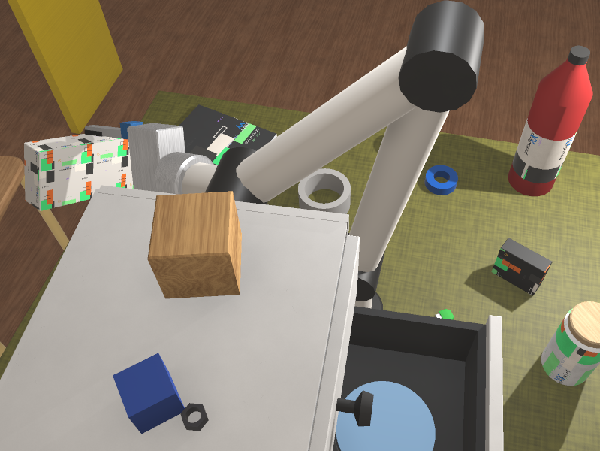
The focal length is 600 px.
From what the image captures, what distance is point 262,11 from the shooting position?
8.628 feet

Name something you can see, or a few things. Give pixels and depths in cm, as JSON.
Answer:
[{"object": "nut", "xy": [190, 410], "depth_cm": 42.1}, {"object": "bottle", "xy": [552, 125], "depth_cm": 104.1}, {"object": "box", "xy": [521, 266], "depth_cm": 102.4}]

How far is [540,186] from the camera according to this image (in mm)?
1165

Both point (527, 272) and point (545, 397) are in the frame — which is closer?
point (545, 397)

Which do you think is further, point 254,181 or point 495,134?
point 495,134

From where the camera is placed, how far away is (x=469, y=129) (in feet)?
7.03

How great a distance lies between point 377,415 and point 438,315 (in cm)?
44.9

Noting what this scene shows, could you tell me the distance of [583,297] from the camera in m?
1.05

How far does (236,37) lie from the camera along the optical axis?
2527 mm

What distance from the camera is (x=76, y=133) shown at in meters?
2.23

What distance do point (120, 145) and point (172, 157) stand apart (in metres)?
0.18

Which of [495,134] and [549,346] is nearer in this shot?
[549,346]

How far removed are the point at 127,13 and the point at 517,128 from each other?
5.658ft

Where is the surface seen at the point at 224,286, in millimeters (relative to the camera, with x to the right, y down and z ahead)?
(-59, 47, 468)

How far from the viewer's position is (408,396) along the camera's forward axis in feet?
2.06

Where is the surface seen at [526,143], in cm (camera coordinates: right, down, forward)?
(41.6, -15.1, 110.9)

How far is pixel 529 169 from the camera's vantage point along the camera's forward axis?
113.9 cm

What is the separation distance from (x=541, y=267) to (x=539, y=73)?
60.76 inches
